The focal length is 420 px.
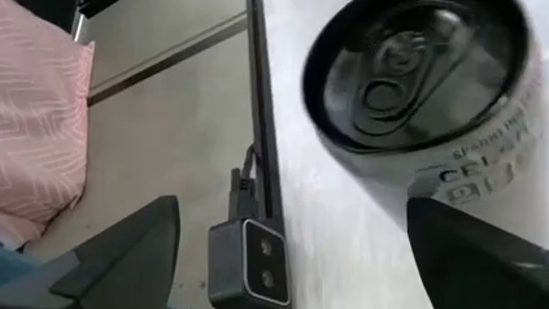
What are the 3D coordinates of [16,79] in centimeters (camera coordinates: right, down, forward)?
(-117.1, -33.8, 186.9)

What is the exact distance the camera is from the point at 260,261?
0.793 feet

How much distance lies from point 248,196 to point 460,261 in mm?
192

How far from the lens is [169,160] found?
5.485 feet

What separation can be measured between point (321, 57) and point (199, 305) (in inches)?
50.94

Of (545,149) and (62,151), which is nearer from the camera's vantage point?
(545,149)

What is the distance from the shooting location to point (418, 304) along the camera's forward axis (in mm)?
228

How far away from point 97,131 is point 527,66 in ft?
7.083

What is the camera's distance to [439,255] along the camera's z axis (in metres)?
0.100

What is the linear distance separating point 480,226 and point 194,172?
1520mm

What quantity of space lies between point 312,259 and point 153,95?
5.927ft

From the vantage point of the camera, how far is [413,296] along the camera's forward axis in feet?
0.756

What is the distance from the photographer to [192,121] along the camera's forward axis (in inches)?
67.44

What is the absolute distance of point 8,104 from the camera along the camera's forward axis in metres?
1.765

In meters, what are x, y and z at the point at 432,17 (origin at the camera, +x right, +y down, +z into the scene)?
(0.042, -0.036, 0.114)

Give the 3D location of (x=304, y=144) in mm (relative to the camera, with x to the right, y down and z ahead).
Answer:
(21, -7, 311)

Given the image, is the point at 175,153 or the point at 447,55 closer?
the point at 447,55

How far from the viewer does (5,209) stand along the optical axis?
66.09 inches

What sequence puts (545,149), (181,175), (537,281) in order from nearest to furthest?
1. (537,281)
2. (545,149)
3. (181,175)

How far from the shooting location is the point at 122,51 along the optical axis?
2.288m

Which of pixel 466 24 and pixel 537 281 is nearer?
pixel 537 281

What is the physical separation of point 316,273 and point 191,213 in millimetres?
1269

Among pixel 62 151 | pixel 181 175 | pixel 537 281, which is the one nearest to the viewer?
pixel 537 281
